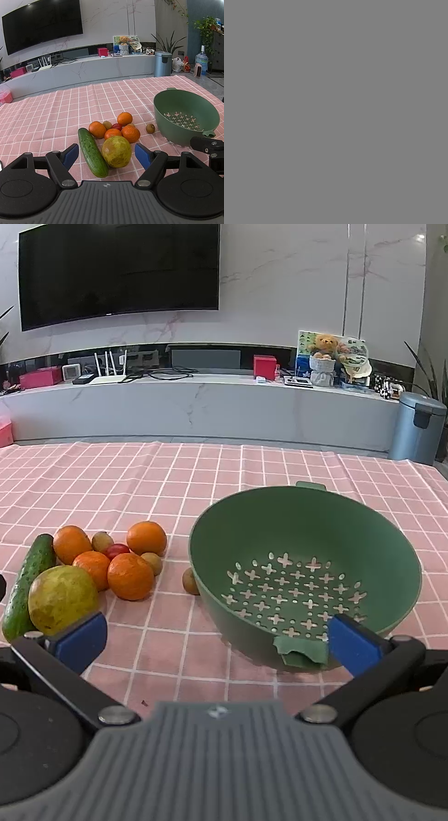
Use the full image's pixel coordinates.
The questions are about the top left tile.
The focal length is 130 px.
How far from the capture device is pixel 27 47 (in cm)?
138.2

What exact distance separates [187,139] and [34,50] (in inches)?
82.00

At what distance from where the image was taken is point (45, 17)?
1.211 meters

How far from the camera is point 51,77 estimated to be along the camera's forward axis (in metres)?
1.585

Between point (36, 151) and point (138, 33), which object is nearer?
point (36, 151)

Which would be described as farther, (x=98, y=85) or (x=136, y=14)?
(x=136, y=14)

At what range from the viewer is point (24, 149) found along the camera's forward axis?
30.4cm

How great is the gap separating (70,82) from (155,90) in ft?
4.653

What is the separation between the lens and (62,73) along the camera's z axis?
1.595 m

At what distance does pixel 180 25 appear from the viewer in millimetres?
1705

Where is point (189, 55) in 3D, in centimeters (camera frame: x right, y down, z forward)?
(157.8, -115.0, 208.2)

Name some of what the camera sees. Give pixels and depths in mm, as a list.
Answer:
- cucumber (92, 151): 261 mm
- small red fruit (117, 126): 341 mm
- large yellow-green round fruit (116, 151): 234 mm
- pink checked tablecloth (37, 124): 403 mm
- grey bin (163, 63): 1491 mm

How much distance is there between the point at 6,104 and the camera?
0.563 m

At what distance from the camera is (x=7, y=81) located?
1.414m

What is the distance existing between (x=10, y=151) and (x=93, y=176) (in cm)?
27.8

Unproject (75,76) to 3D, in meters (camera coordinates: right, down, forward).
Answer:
(-0.490, -0.487, 1.671)

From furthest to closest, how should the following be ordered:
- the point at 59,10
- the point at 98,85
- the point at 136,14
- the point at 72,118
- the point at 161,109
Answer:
the point at 136,14
the point at 59,10
the point at 98,85
the point at 72,118
the point at 161,109

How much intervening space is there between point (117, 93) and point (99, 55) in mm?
1465
